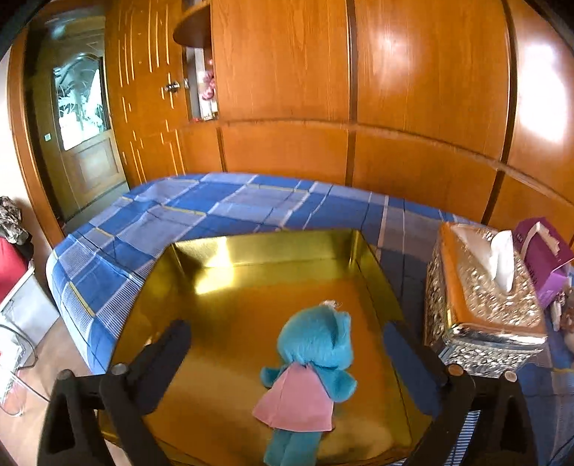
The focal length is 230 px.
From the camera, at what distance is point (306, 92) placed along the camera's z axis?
1.557 feet

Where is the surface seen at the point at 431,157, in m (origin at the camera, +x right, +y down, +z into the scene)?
(0.327, -0.180, 0.430)

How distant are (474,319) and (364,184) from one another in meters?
0.462

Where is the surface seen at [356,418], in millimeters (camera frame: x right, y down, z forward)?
(63, 163, 147)

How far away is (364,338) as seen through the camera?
22.2 cm

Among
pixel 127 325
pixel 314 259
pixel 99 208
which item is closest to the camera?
pixel 127 325

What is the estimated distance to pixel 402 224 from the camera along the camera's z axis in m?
0.398

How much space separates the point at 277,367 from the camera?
0.200 metres

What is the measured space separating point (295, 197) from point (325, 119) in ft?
0.685

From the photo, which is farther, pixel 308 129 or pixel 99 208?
pixel 99 208

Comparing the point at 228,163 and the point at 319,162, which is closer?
the point at 319,162

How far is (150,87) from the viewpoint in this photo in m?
1.023

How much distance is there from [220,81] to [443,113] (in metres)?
0.574

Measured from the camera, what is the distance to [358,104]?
0.442 metres

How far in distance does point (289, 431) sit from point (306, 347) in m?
0.071

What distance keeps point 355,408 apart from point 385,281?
132 mm

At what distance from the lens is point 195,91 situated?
1055 millimetres

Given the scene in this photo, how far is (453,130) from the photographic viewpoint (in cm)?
37.1

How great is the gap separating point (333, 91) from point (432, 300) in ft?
1.544

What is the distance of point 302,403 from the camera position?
132 mm

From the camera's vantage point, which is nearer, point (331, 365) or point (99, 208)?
point (331, 365)

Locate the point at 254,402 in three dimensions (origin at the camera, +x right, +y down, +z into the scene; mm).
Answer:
(-31, 155, 168)

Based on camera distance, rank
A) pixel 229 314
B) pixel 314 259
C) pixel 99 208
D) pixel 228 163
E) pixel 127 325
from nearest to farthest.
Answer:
pixel 127 325, pixel 229 314, pixel 314 259, pixel 228 163, pixel 99 208
